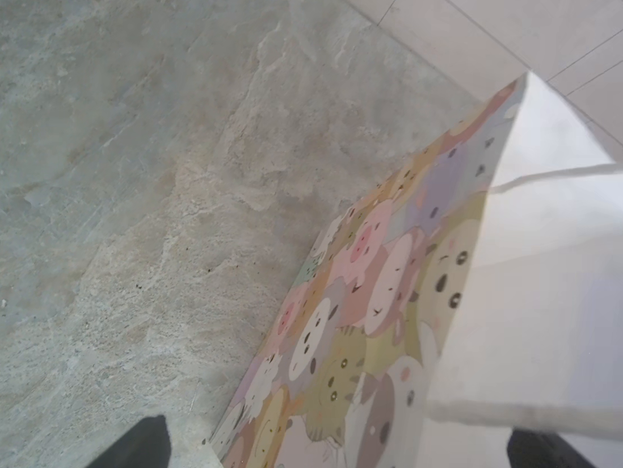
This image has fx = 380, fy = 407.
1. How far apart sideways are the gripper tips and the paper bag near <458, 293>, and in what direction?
4.1cm to the right
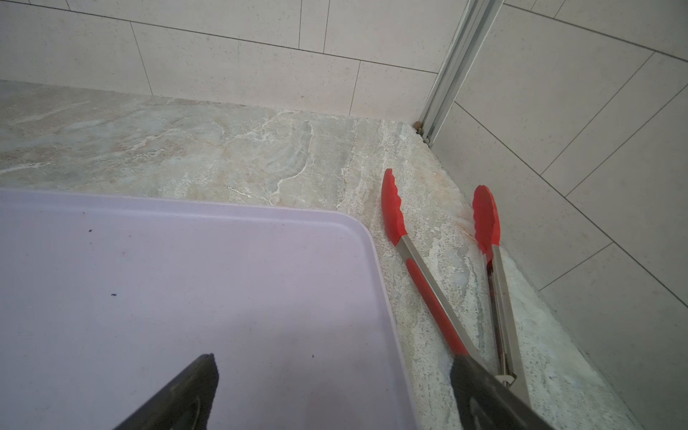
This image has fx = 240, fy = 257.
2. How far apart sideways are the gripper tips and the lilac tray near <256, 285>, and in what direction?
5.4cm to the left
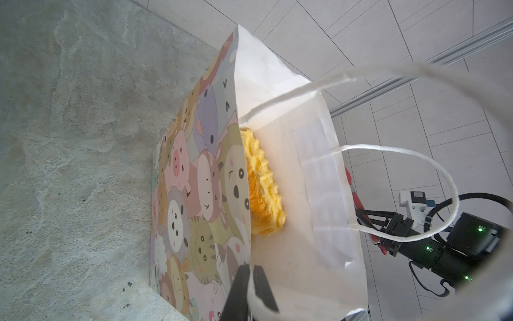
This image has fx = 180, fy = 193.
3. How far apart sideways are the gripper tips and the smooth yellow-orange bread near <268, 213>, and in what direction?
2.5cm to the right
